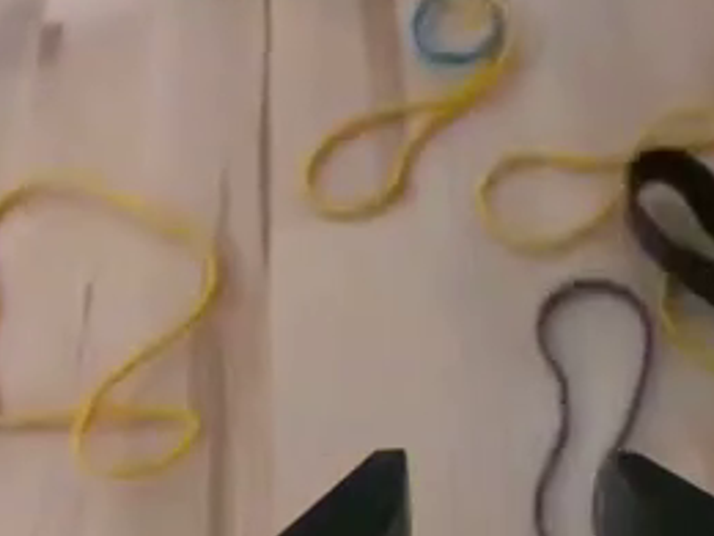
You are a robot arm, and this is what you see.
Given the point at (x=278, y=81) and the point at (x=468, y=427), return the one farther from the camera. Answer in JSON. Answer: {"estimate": "point at (x=278, y=81)"}
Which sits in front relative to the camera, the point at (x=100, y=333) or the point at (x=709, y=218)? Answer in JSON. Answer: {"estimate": "point at (x=709, y=218)"}
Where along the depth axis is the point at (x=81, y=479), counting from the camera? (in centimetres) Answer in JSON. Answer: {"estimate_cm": 23.7}
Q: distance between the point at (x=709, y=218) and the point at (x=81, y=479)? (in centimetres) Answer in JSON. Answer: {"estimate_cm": 17.6}
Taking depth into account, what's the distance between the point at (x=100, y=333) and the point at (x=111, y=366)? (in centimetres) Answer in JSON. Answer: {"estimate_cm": 1.2}
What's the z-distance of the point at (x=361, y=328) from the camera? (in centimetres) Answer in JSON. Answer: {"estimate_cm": 24.0}
